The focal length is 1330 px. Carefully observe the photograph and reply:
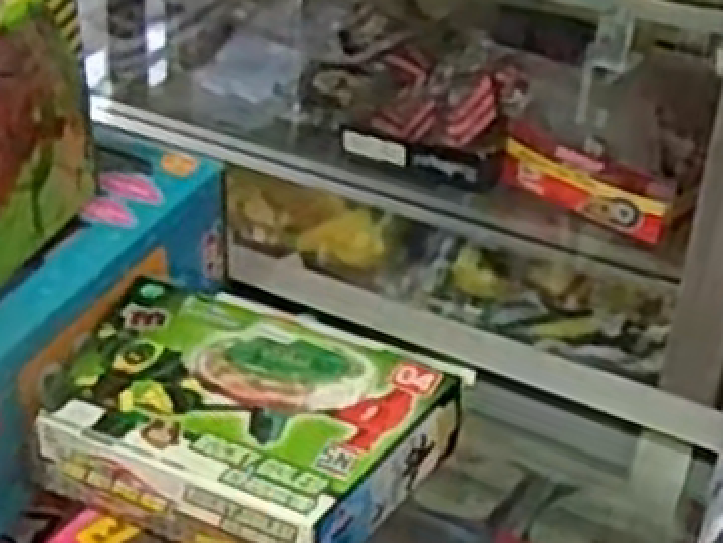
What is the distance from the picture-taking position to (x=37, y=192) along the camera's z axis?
0.522 metres

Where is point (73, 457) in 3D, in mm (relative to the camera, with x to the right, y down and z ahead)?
(-106, 68, 478)

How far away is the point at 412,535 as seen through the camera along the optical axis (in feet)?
4.731

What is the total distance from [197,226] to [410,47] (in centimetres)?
72.4

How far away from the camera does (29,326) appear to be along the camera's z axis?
1.645 ft

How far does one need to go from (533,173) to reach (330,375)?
68.8 centimetres

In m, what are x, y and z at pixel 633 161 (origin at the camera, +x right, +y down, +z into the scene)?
(0.213, -0.086, 1.095)

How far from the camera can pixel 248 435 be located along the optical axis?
1.548 feet

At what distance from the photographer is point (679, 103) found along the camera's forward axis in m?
1.055

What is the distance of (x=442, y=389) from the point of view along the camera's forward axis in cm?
50.2

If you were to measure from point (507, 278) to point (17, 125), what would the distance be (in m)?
0.931

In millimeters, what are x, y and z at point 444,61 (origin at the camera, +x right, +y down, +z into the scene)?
(75, -195, 1269)

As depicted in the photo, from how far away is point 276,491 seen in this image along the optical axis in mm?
453

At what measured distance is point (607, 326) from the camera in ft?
4.278

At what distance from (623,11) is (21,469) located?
62.2cm

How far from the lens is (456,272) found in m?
1.396

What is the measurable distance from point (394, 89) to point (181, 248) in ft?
2.358
